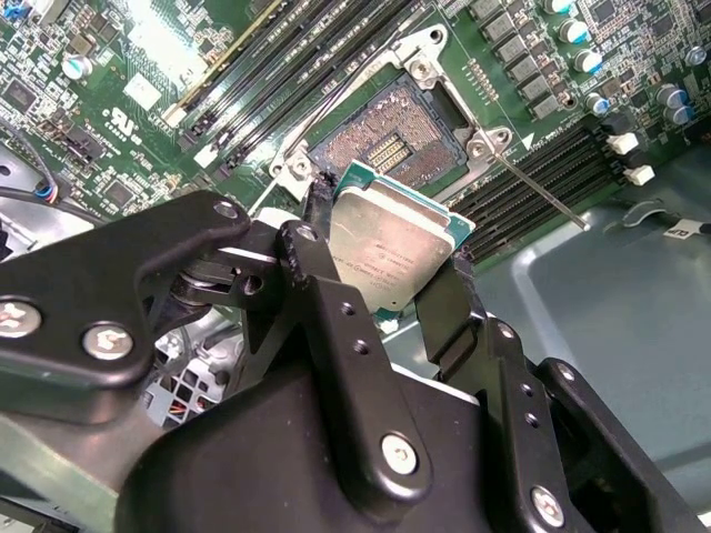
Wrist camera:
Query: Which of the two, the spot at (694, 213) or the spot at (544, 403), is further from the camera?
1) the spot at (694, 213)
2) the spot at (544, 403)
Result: 1
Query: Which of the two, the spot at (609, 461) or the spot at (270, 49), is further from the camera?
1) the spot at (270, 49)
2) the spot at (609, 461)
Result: 1
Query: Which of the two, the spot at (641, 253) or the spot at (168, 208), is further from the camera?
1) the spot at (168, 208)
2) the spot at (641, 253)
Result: 2
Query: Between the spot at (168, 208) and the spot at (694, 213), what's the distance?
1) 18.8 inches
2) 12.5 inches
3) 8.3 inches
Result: 3
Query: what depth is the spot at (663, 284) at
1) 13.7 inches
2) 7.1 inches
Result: 2
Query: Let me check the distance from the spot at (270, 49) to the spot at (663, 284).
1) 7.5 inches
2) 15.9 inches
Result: 1
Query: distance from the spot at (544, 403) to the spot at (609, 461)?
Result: 0.7 inches.
